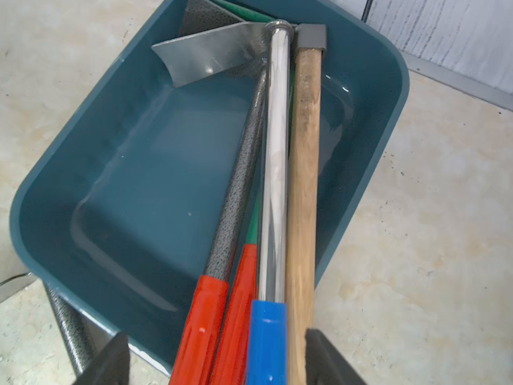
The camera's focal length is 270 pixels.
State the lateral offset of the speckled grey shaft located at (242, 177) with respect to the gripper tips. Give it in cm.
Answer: right by 1.8 centimetres
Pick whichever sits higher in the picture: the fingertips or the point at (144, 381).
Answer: the fingertips
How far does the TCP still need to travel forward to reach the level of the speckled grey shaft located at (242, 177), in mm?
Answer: about 148 millimetres
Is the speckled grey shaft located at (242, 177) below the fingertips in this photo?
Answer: no
